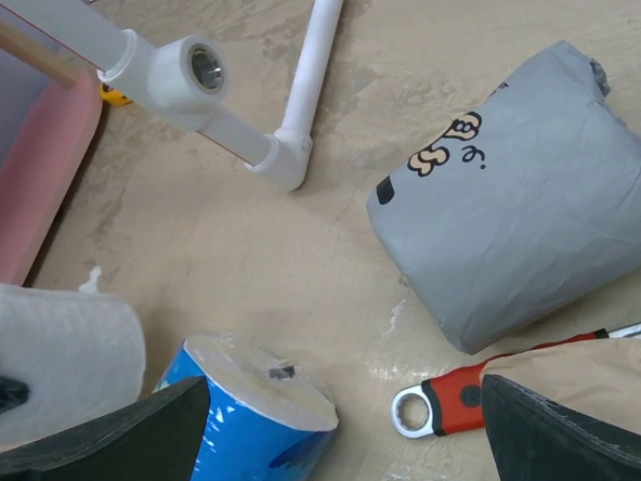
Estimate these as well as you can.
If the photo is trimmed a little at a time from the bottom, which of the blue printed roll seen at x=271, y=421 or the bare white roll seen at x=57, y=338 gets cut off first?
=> the blue printed roll
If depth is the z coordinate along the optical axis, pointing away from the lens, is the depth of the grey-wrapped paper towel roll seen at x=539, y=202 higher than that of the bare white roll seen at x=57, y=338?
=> no
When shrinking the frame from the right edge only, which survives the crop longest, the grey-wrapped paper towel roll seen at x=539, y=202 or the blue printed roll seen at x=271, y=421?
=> the blue printed roll
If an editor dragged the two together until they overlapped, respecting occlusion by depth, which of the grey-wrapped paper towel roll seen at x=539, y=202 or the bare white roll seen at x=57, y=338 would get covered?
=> the bare white roll
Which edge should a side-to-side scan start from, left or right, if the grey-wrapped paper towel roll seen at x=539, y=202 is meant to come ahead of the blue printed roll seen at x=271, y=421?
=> right
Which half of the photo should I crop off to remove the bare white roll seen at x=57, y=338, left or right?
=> left
